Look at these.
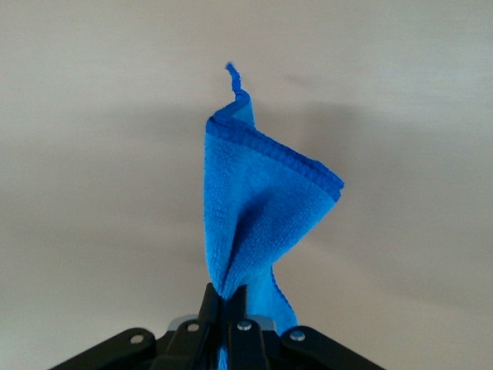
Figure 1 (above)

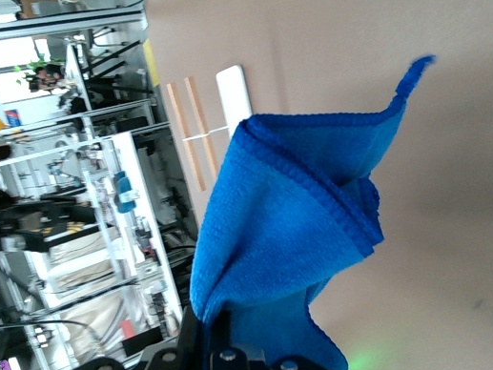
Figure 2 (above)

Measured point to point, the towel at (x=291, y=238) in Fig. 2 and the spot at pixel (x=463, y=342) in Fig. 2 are 47 centimeters apart.
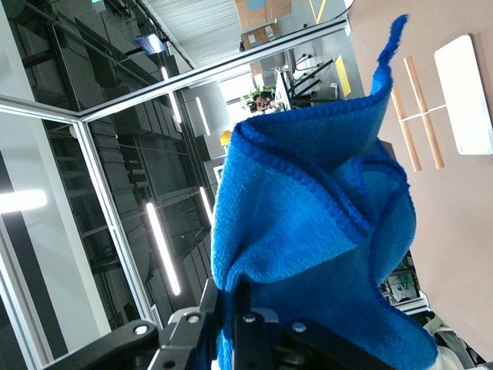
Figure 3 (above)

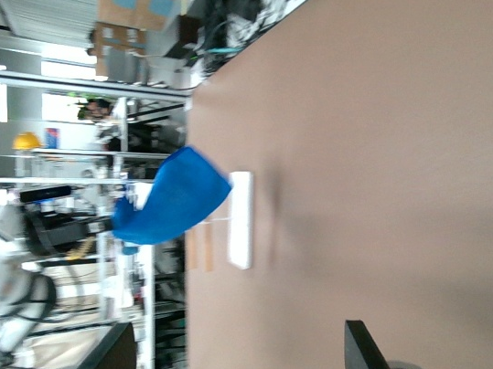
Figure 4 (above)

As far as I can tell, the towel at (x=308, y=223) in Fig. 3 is 13 centimeters from the camera.
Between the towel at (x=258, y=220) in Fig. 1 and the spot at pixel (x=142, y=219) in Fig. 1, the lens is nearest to the towel at (x=258, y=220) in Fig. 1.
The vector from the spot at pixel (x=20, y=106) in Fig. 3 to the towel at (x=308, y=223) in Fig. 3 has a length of 131 centimeters.
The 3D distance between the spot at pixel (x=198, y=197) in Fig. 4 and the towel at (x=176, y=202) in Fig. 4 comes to 4 centimeters.
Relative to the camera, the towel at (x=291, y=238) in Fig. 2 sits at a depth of 13 centimeters.
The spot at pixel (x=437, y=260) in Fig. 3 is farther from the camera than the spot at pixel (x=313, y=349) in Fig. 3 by 90 centimeters.
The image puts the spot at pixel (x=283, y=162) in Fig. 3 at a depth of 12 centimeters.
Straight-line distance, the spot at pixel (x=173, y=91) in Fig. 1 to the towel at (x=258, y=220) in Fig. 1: 25 centimeters.
